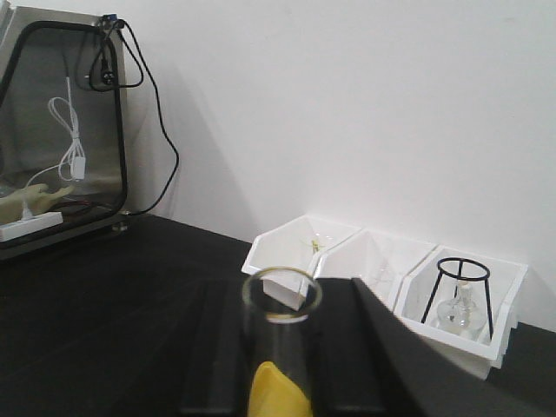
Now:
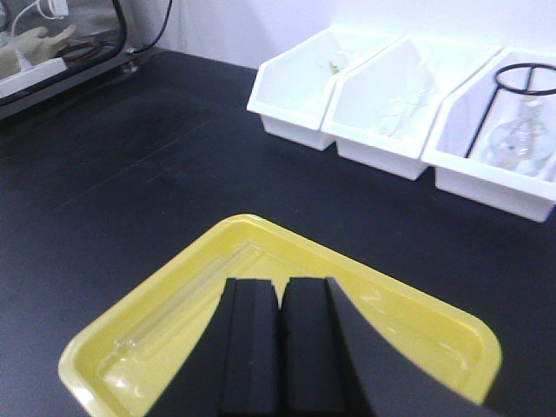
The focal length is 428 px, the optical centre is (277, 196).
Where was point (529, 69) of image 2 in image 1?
[459, 262]
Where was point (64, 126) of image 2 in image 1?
[58, 273]
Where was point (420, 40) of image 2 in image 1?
[376, 232]
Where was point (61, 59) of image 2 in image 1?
[60, 213]
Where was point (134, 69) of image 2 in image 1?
[123, 228]
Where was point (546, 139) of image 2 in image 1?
[477, 314]
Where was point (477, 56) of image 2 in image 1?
[419, 249]
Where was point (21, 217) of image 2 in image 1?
[22, 355]
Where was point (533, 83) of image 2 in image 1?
[464, 272]
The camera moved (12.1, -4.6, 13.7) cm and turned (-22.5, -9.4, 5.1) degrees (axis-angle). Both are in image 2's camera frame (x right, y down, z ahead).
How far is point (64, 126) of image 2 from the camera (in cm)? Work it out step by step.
Same point in image 1: (58, 273)
Lens distortion: small
With the camera's turn undone = (58, 273) rotated by (22.5, 9.4, -5.1) degrees = (141, 118)
Shift in x = 141 − 64 = 77 px
Pixels from centre = 141 − 277 = -136 px
Depth = (focal length × move right − pixels from centre × move ahead) / shift = (428 × 12.1 − (-136) × 13.7) / 77 = (5178.8 − (-1863.2)) / 77 = 7042 / 77 = 91.5 cm
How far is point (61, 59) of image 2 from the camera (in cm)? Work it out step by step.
Same point in image 1: (60, 213)
Lens distortion: small
With the camera's turn undone = (60, 213) rotated by (22.5, 9.4, -5.1) degrees = (129, 60)
Shift in x = 129 − 61 = 68 px
Pixels from centre = 129 − 277 = -148 px
Depth = (focal length × move right − pixels from centre × move ahead) / shift = (428 × 12.1 − (-148) × 13.7) / 68 = (5178.8 − (-2027.6)) / 68 = 7206.4 / 68 = 106.0 cm
